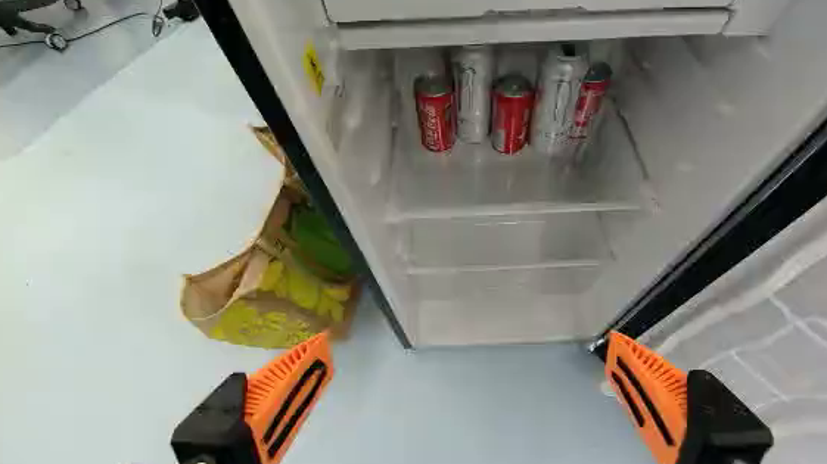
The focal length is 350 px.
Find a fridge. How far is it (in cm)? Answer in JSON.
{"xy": [731, 227], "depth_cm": 39.3}
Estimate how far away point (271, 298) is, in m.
0.677
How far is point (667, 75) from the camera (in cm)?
46.1
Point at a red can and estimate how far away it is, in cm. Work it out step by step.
Pixel: (512, 89)
Edge pixels: (492, 112), (529, 115)
Size in pixels = sqrt((529 - 492)^2 + (115 - 112)^2) = 37 px
True size: about 5.3 cm
Depth = focal length * true size / size in pixels = 350 * 5.3 / 37 = 50.1 cm
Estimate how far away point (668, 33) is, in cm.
31.0
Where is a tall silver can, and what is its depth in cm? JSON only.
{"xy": [563, 67], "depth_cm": 43.6}
